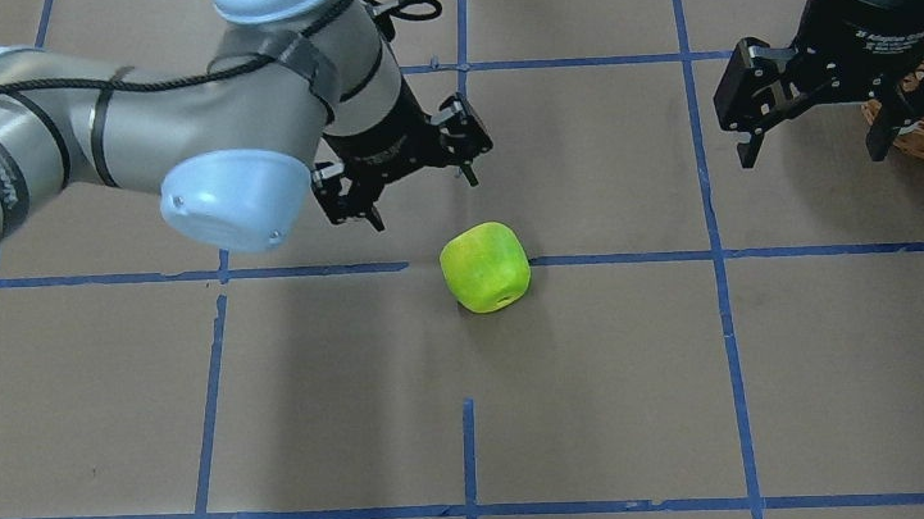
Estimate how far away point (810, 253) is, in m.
0.87
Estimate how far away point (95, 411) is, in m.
0.84
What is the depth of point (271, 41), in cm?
50.7
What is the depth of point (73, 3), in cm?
104.9
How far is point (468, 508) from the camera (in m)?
0.79
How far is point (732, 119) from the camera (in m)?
0.59
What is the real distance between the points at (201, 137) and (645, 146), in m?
0.55
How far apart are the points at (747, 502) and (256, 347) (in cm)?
47.1
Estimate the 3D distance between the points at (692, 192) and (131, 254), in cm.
57.1
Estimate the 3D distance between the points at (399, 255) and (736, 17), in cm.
46.3
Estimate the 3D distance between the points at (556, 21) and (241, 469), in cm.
58.5
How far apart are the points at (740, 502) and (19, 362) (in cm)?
68.4
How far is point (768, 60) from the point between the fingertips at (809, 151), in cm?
11.1
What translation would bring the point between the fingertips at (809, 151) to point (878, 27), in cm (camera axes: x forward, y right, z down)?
-14.4, -2.0, -4.9
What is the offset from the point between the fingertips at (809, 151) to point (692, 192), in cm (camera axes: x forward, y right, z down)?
26.1, -1.2, 0.4
